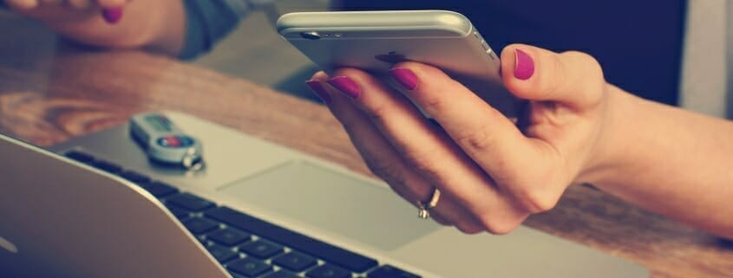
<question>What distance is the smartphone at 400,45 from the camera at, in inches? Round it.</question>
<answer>Seen from the camera, the smartphone at 400,45 lies at a depth of 19 in.</answer>
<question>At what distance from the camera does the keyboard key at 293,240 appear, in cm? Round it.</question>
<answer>Looking through the camera, the keyboard key at 293,240 is about 58 cm away.</answer>
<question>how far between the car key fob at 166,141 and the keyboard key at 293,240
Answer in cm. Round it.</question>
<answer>Measured point to point, the car key fob at 166,141 and the keyboard key at 293,240 are 11 cm apart.</answer>
